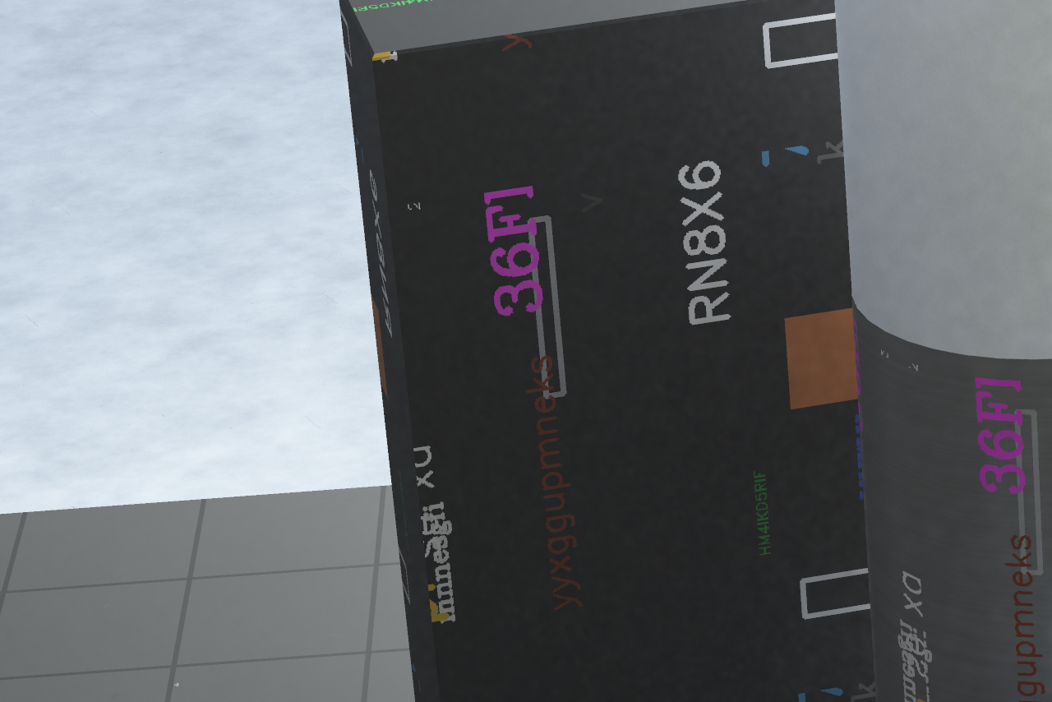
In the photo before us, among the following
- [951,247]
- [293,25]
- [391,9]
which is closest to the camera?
[951,247]

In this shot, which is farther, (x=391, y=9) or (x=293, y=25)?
(x=293, y=25)

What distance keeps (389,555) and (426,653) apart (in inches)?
5.33

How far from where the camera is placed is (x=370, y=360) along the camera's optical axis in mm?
2959

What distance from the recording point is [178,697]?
1139 millimetres

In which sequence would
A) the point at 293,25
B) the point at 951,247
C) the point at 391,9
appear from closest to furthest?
the point at 951,247 → the point at 391,9 → the point at 293,25

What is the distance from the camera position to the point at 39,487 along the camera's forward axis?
281.3cm

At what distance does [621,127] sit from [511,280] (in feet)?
0.15

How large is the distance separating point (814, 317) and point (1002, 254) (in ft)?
0.44

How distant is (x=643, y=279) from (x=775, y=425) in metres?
0.05

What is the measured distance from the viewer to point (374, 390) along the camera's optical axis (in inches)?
114.58

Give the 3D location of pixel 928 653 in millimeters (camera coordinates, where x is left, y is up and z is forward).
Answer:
(-91, -69, 960)

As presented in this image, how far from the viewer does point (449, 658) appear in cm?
105.5

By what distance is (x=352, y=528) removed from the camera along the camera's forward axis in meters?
1.23

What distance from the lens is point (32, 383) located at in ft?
9.75

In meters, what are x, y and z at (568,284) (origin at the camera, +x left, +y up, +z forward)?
(-0.010, 0.016, 1.022)

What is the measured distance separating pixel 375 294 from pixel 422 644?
0.09 metres

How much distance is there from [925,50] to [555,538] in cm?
20.2

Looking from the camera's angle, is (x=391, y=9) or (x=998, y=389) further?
(x=391, y=9)

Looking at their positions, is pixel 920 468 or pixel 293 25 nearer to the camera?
pixel 920 468

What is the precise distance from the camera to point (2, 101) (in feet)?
11.56

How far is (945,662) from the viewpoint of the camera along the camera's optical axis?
956 millimetres

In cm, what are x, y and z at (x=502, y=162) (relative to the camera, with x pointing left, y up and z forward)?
(0.6, 4.5, 100.7)
